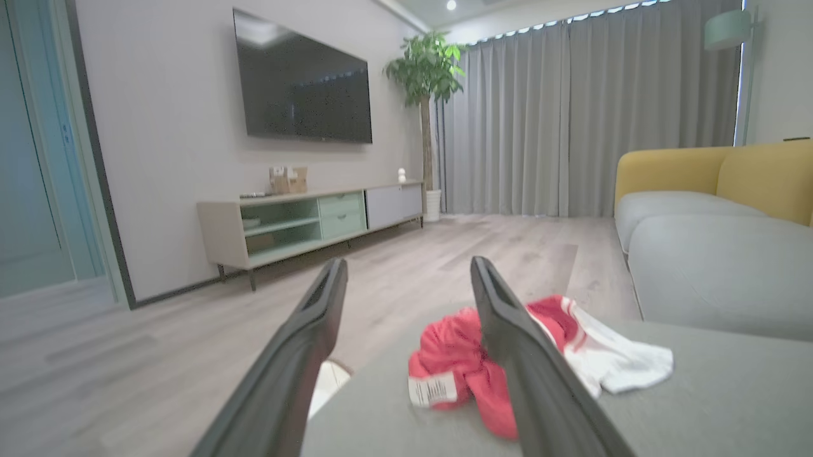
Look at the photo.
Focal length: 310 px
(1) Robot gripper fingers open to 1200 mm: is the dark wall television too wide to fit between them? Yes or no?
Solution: No.
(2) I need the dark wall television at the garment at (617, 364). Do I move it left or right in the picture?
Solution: Right.
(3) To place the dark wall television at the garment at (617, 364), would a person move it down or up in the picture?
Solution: Down.
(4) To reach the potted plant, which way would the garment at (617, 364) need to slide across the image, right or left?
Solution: Left.
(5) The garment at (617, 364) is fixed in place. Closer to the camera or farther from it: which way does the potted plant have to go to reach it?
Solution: Closer.
